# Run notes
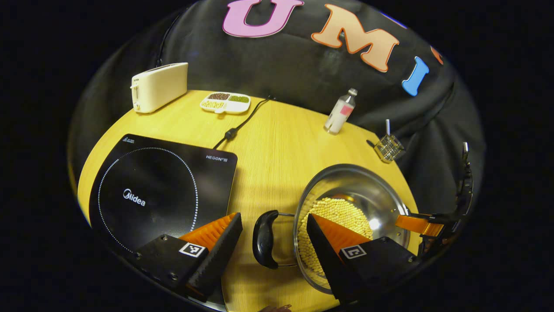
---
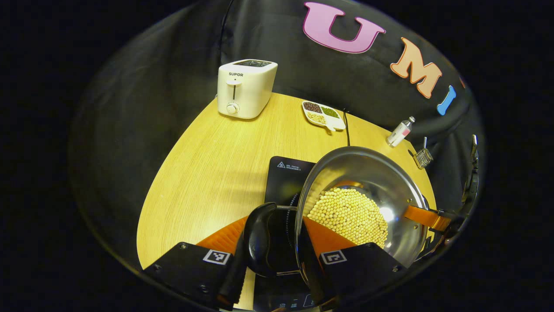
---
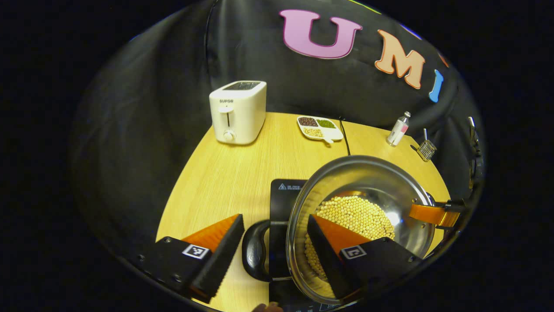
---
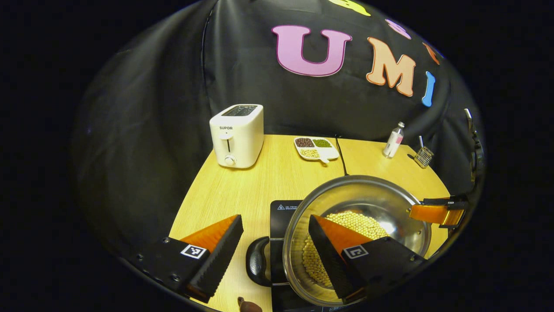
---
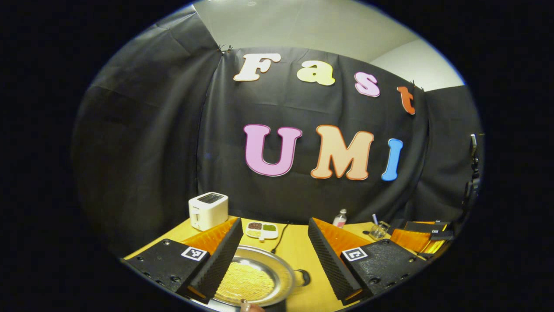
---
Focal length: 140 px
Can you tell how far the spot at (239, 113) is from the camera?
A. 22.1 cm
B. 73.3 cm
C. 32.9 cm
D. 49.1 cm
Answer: B. 73.3 cm
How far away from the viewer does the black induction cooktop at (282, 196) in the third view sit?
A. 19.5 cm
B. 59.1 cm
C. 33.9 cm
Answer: A. 19.5 cm
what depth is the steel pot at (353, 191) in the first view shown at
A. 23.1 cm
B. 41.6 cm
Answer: A. 23.1 cm
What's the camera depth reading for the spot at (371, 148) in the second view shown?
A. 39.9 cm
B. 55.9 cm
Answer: A. 39.9 cm
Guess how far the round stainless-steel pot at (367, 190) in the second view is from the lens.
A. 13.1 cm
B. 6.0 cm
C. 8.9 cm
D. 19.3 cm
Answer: D. 19.3 cm
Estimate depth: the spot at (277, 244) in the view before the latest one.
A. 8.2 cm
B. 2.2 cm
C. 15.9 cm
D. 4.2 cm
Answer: C. 15.9 cm
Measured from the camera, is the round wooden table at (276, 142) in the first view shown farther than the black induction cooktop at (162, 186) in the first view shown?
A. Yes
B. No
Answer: A. Yes
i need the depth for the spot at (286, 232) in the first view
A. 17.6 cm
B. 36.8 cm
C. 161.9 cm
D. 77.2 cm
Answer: A. 17.6 cm
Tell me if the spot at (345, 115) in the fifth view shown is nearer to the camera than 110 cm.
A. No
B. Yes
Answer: B. Yes
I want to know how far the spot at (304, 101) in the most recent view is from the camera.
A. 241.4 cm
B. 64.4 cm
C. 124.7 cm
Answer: B. 64.4 cm
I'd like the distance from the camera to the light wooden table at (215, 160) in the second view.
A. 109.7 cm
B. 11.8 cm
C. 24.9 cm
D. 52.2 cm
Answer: C. 24.9 cm
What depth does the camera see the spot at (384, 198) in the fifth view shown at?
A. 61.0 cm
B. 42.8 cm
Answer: A. 61.0 cm
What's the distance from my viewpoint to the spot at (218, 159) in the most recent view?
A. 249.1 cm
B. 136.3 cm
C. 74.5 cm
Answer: C. 74.5 cm
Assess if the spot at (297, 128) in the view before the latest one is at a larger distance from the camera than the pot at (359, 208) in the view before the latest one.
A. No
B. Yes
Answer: B. Yes
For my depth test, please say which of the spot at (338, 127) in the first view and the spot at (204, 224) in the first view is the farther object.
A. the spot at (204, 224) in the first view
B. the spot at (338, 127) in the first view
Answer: B. the spot at (338, 127) in the first view
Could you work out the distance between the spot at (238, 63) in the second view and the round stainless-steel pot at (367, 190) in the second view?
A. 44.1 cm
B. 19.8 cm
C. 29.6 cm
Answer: A. 44.1 cm
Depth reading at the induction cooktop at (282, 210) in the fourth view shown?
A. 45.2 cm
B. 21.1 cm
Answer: B. 21.1 cm
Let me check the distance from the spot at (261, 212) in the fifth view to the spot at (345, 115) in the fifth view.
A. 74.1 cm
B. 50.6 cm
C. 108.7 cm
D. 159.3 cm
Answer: A. 74.1 cm
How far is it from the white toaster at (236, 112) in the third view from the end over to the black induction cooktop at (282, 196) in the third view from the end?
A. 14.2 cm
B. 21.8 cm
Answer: B. 21.8 cm
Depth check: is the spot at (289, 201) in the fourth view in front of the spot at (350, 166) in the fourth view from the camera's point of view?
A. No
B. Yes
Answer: B. Yes
